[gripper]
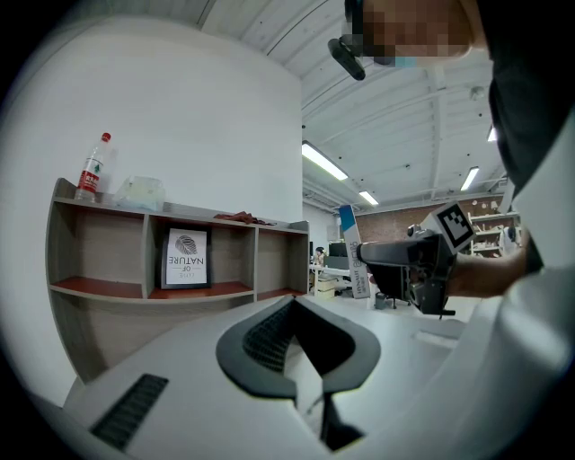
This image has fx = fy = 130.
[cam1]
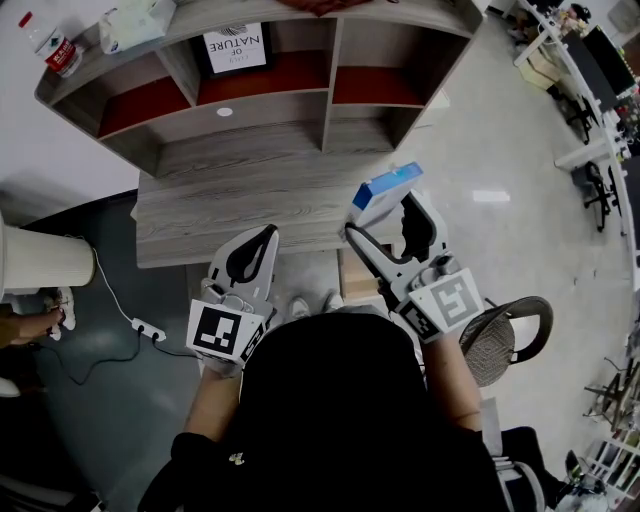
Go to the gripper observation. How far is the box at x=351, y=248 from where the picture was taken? ~186 millimetres
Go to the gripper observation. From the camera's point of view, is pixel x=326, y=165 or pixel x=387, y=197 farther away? Pixel x=387, y=197
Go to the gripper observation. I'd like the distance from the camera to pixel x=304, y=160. ~2492 millimetres
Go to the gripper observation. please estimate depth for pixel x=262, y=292 ~569 millimetres
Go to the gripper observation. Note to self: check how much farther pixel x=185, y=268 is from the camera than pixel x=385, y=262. ~212 millimetres
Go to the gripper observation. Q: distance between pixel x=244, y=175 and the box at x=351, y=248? ~542 millimetres
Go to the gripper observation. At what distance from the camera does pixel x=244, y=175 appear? ~564 millimetres
